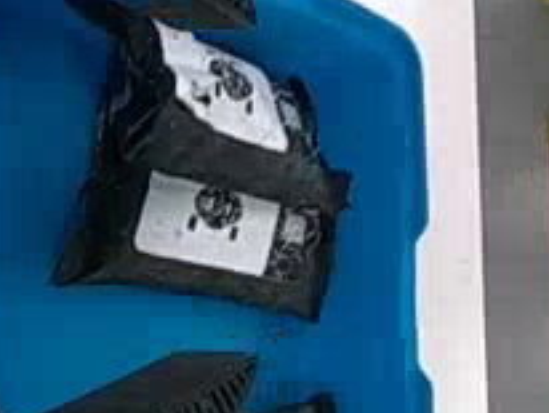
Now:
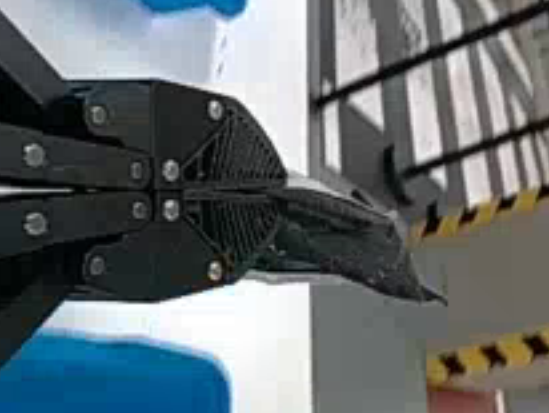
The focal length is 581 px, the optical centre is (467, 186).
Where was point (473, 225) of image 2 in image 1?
out of view
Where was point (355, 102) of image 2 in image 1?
out of view
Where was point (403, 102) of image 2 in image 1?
out of view
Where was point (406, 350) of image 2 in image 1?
[533, 114]
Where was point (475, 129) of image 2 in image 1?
out of view
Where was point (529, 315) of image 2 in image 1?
out of view
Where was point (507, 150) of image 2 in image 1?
out of view
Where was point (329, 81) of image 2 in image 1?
out of view
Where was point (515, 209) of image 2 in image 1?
out of view
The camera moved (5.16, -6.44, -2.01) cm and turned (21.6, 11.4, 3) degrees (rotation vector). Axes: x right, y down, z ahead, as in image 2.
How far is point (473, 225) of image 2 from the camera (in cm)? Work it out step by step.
Same point in image 1: out of view, so can't triangulate
Depth ~ 261.0 cm
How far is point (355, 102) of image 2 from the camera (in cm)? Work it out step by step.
Same point in image 1: out of view, so can't triangulate
Depth ~ 264.8 cm
